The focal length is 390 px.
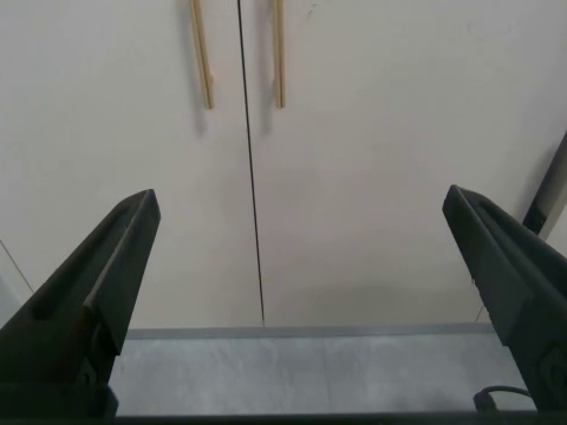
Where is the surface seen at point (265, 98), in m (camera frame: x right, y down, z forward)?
(-0.023, -0.133, 0.448)

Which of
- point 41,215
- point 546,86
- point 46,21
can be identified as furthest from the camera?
point 41,215

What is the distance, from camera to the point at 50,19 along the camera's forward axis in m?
0.386

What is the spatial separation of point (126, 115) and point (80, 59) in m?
0.074

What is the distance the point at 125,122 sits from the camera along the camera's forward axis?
18.08 inches

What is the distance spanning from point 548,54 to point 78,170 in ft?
1.912

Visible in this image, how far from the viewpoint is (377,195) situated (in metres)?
0.540

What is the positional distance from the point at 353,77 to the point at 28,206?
1.557 ft

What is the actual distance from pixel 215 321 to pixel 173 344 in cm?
15.9

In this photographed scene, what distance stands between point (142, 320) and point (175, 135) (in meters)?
0.396

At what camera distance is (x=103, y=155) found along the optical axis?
0.487 meters

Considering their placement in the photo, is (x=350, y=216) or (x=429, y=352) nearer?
(x=350, y=216)

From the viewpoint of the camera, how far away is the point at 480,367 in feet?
2.493

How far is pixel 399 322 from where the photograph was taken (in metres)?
0.725

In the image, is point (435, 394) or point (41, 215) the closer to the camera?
point (41, 215)

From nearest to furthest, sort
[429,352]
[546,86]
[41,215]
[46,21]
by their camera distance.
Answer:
[46,21]
[546,86]
[41,215]
[429,352]

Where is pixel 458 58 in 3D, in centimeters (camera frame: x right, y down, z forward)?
(19.3, -17.1, 42.9)

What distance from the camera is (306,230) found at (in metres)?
0.576

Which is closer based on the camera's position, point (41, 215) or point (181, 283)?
point (41, 215)

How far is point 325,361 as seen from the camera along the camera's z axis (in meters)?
0.771

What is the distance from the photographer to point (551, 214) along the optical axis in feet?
1.806

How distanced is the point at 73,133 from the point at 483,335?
845mm

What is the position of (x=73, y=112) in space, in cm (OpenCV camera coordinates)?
(-25.2, -11.9, 45.0)
